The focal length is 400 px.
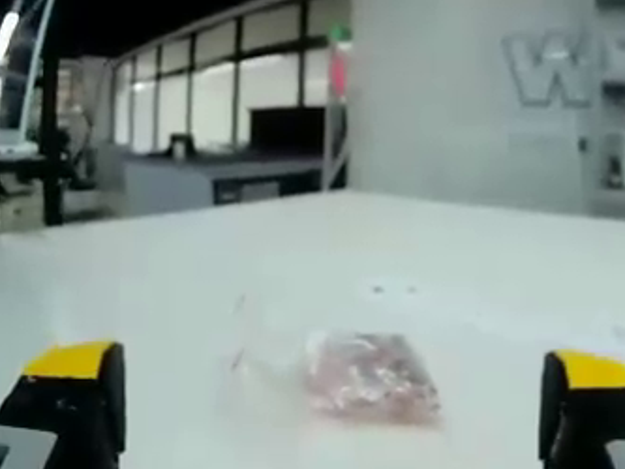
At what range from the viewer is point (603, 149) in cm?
177.5

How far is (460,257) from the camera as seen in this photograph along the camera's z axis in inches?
20.48

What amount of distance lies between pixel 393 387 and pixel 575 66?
2540 mm

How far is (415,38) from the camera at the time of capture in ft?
7.65

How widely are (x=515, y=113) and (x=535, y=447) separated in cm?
249.7

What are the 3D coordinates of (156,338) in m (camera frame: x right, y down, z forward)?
(-0.119, 0.084, 0.285)

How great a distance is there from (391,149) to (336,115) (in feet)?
1.46

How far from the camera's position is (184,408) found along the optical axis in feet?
0.68

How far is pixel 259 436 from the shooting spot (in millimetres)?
192

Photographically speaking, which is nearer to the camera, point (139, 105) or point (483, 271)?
point (483, 271)

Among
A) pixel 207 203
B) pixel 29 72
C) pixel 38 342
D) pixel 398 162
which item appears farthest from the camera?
pixel 398 162

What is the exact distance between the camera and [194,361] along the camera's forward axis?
26.1 cm

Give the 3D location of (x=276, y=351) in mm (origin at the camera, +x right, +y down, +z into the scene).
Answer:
(-26, 87, 283)

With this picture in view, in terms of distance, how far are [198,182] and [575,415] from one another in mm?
2270

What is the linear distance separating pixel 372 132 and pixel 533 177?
114.6 cm

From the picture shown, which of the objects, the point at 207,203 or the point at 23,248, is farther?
the point at 207,203

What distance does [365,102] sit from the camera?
8.661 ft

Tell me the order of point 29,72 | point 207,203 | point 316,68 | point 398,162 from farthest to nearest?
point 316,68
point 398,162
point 207,203
point 29,72

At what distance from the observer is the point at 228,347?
28.2cm

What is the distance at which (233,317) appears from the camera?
0.33 m

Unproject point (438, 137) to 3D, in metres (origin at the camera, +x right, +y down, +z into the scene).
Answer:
(0.761, -0.569, 2.269)

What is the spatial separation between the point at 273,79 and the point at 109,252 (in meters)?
3.83

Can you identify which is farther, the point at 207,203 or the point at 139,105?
the point at 139,105
